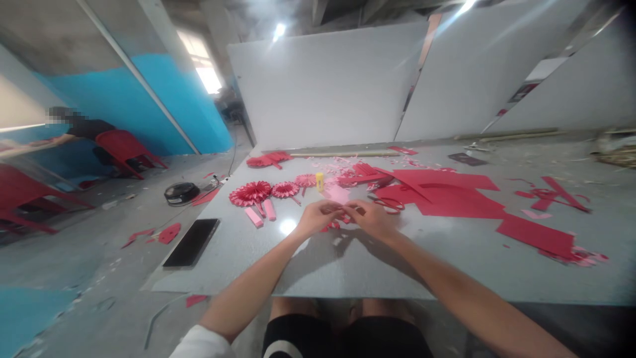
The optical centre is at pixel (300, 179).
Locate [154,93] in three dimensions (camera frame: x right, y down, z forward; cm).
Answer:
(-229.9, -179.2, 248.7)

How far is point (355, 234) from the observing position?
41.6 centimetres

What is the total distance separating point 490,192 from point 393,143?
54.3 cm

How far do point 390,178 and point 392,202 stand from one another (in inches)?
6.01

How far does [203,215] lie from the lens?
1.743ft

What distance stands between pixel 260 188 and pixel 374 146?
732 millimetres

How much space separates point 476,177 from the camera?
0.594 meters

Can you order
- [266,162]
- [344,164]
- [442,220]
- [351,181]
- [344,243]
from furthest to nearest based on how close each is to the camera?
[266,162] → [344,164] → [351,181] → [442,220] → [344,243]

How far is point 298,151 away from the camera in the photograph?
957 mm

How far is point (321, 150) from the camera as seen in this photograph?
0.943 metres

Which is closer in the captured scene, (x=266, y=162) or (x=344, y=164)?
(x=344, y=164)

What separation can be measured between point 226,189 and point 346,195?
18.77 inches

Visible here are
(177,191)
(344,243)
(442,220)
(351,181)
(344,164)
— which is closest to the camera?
(344,243)

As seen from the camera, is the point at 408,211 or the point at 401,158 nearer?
the point at 408,211

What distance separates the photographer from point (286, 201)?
0.553 metres

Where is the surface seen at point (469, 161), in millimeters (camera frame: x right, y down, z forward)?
(745, -106, 698)

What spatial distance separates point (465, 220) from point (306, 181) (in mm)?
490

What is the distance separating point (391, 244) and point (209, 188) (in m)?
2.294

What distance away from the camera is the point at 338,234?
421 millimetres

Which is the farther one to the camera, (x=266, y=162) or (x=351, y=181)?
(x=266, y=162)

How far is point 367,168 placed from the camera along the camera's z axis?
68.3 cm

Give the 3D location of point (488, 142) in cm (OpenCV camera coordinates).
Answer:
(101.0, -26.1, 84.7)

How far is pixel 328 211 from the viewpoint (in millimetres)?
412
